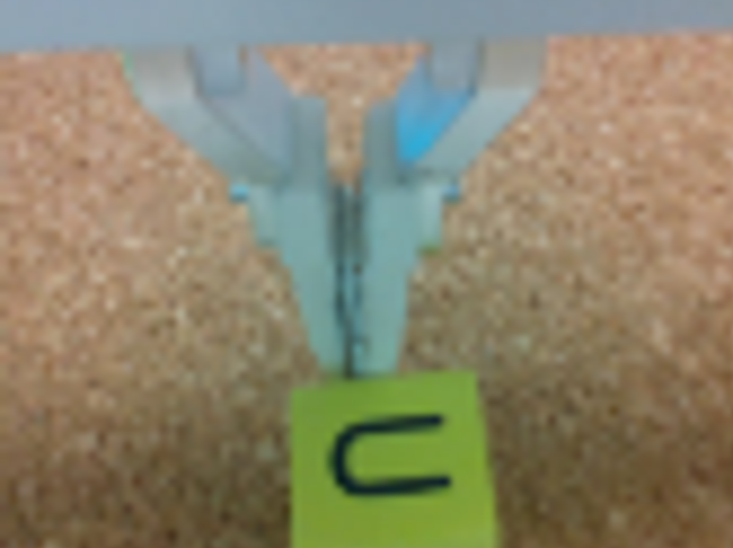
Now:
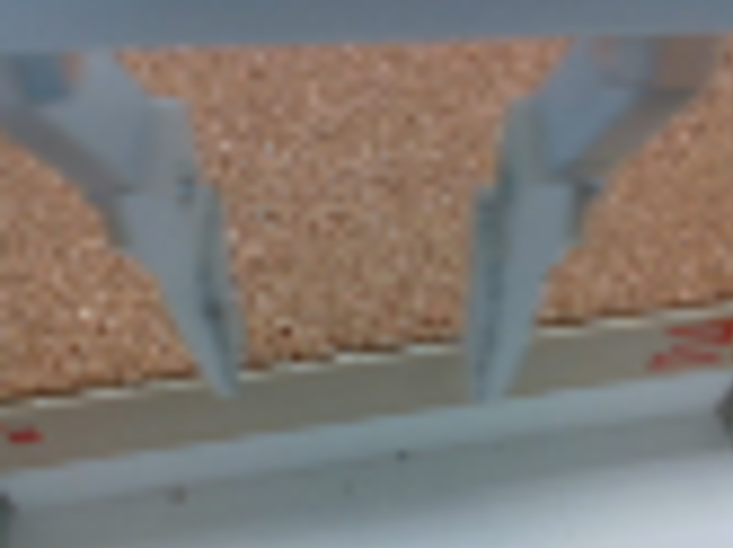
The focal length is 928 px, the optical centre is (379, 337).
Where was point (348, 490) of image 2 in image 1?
out of view
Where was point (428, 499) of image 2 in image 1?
out of view
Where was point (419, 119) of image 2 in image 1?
[547, 298]
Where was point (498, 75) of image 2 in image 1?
[666, 241]
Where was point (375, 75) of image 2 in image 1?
[494, 227]
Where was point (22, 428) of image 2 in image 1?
out of view
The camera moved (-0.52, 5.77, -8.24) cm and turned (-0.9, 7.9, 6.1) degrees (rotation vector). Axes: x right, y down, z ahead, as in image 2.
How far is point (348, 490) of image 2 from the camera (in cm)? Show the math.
Same point in image 1: out of view, so can't triangulate
Estimated depth ≈ 36.0 cm
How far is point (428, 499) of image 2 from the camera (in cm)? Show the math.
Same point in image 1: out of view, so can't triangulate
Estimated depth ≈ 35.9 cm
